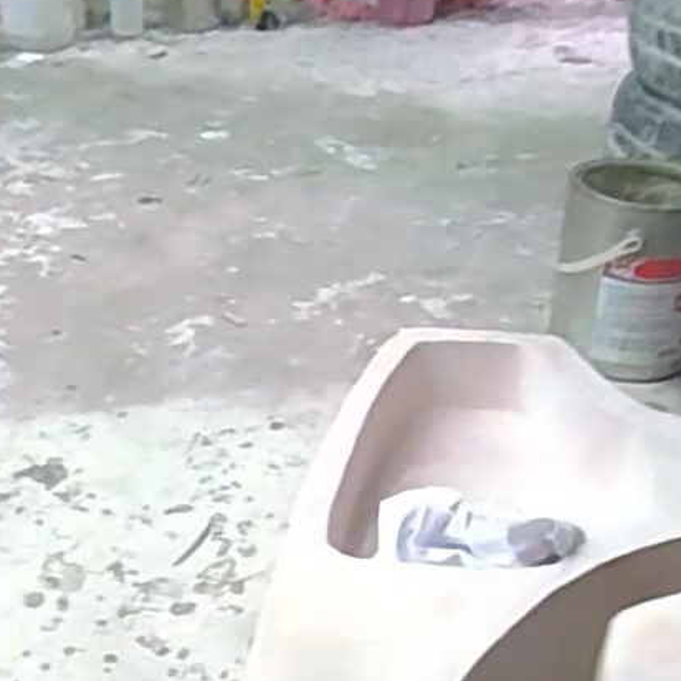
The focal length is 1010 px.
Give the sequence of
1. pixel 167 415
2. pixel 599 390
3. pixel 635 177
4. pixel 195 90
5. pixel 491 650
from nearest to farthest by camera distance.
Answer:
pixel 491 650 → pixel 599 390 → pixel 167 415 → pixel 635 177 → pixel 195 90

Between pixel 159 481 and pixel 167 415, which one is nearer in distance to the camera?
pixel 159 481

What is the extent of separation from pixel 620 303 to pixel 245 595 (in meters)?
0.554

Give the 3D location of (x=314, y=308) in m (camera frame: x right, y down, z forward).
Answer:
(-0.033, -0.042, 1.322)

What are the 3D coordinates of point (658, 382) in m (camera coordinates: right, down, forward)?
(0.362, 0.048, 1.168)

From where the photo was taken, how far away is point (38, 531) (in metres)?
0.894

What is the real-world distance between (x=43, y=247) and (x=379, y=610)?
994 millimetres

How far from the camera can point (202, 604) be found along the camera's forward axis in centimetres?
82.3

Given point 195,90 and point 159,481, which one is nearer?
point 159,481

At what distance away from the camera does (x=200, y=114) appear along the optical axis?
215.7cm

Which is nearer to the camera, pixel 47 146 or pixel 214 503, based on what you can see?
pixel 214 503

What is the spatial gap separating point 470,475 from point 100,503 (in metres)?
0.344

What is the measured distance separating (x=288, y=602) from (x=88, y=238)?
3.191ft

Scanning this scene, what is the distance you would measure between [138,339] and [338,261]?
1.174 ft

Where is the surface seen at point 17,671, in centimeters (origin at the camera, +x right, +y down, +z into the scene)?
(-24.3, 24.9, 75.2)

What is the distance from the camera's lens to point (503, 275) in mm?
1419

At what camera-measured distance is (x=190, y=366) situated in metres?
1.157

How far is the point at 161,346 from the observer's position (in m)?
1.201

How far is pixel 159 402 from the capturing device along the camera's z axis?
1.096 m

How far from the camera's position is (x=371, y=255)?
4.899 feet

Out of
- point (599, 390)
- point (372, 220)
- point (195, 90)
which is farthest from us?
point (195, 90)

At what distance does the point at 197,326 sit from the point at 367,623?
0.685 meters

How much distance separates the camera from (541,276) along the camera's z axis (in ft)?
4.546
